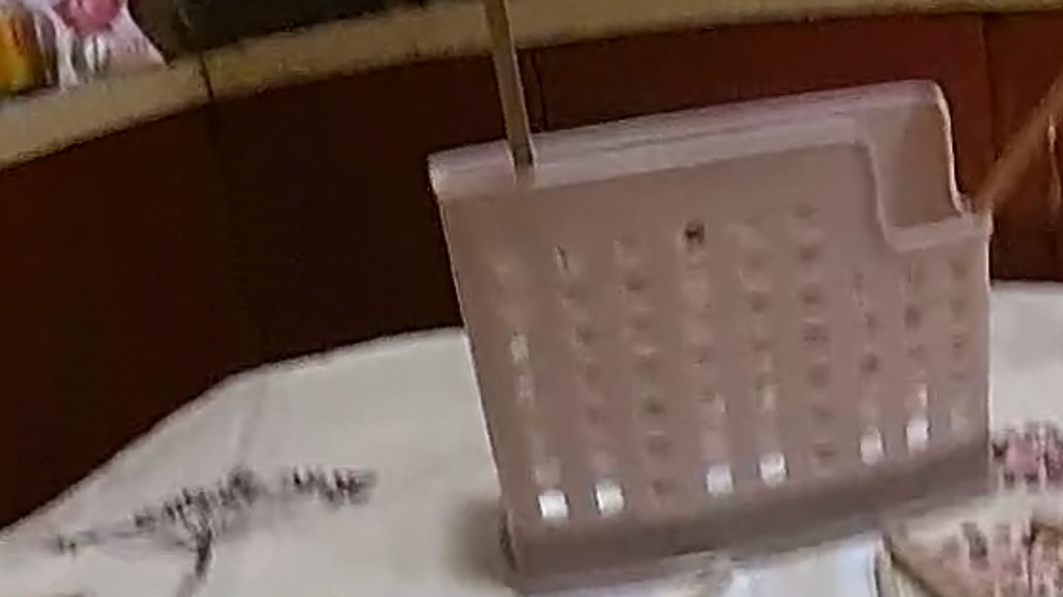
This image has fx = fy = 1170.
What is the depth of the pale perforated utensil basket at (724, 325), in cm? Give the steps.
Real span ≈ 18.0 cm
Opposite edges: (475, 372), (988, 281)
Apparent span = √((988 - 475)² + (372 - 281)²) = 521 px
Depth = focal length × real span / apparent span = 1170 × 18.0 / 521 = 40.4 cm
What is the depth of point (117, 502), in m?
0.60
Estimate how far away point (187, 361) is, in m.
1.05
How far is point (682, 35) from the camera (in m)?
0.83
